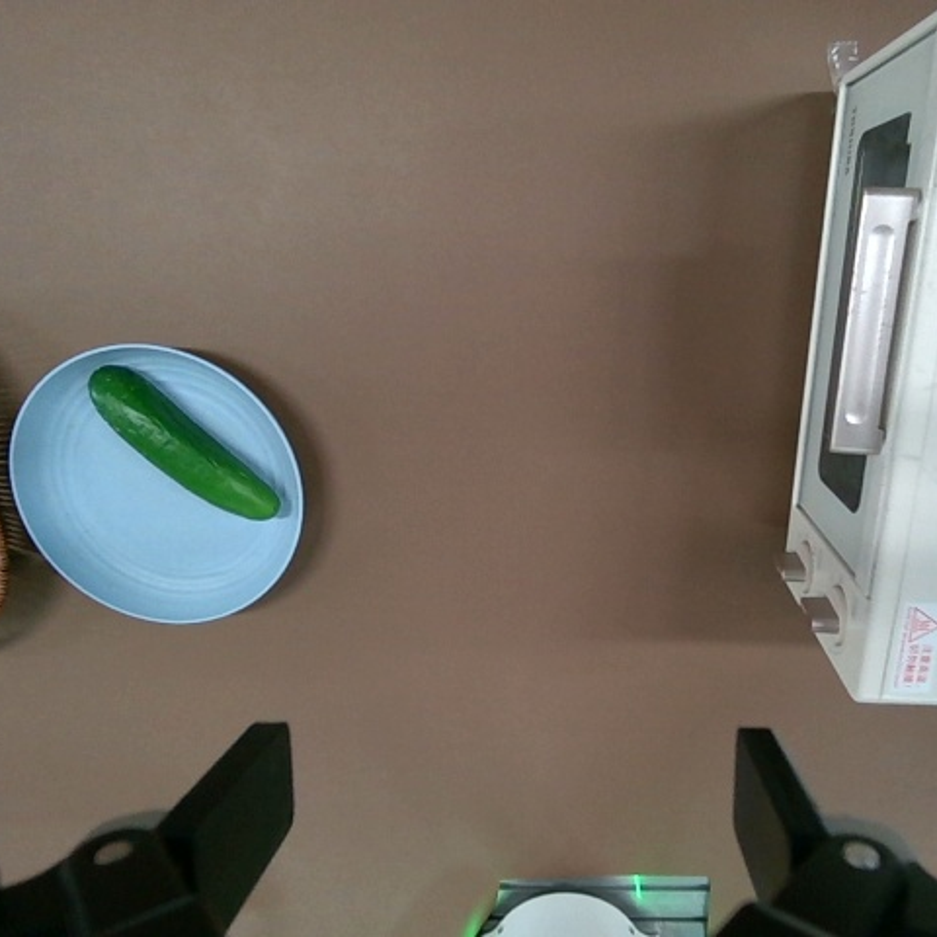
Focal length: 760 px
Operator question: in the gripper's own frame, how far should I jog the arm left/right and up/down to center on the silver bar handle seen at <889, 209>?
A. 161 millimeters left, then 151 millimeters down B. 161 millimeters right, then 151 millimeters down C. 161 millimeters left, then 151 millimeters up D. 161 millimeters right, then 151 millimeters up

D.

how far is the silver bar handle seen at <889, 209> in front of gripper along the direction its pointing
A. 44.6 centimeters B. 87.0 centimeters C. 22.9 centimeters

C.

